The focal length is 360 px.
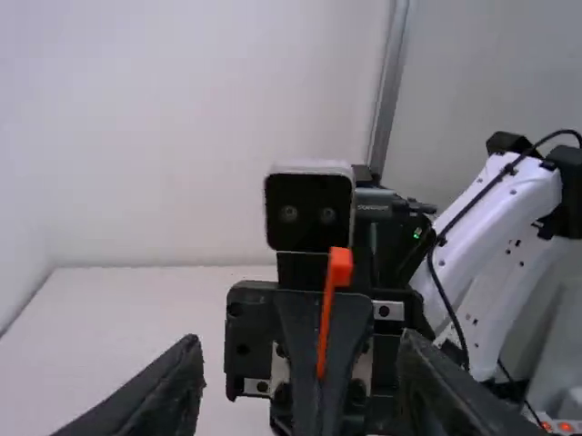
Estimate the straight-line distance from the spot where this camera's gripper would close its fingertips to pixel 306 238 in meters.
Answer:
0.086

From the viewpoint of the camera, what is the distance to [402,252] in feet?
0.868

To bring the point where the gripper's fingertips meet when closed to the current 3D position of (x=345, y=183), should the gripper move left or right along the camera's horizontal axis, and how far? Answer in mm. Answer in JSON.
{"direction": "right", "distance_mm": 21}

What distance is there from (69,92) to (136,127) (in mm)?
140

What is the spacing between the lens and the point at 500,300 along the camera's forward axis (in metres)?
0.408

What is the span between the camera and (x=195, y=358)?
0.295 feet

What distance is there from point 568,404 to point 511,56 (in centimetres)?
127.8

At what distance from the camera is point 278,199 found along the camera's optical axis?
0.170m

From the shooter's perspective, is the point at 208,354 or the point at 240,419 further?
the point at 208,354

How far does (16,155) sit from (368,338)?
34.16 inches

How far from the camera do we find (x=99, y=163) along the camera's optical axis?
2.616 feet

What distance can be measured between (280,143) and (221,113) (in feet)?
0.507

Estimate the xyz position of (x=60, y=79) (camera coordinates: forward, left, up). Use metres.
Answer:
(0.710, 0.482, 0.287)

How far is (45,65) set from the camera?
0.694 metres

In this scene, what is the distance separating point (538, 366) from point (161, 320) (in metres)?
1.333

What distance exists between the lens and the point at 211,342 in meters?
0.702

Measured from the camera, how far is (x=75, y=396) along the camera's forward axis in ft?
1.852

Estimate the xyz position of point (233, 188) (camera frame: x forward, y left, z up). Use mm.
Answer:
(887, 163, 82)

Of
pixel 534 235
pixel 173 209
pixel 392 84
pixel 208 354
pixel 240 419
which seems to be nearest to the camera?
pixel 534 235

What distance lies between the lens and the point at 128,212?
2.828ft

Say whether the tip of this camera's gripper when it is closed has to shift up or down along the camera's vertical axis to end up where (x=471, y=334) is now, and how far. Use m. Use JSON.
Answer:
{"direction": "down", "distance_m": 0.102}

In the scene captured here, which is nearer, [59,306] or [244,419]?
[244,419]

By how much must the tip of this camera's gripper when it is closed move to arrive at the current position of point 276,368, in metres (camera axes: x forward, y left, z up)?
(0.077, 0.011, -0.037)

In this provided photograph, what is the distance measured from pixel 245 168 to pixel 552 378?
1.383 m

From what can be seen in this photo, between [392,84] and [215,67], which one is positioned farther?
[392,84]

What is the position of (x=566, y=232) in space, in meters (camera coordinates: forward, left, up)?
(0.364, -0.276, -0.011)

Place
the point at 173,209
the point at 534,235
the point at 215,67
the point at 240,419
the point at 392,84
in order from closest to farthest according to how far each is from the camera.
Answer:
the point at 534,235 → the point at 240,419 → the point at 215,67 → the point at 392,84 → the point at 173,209
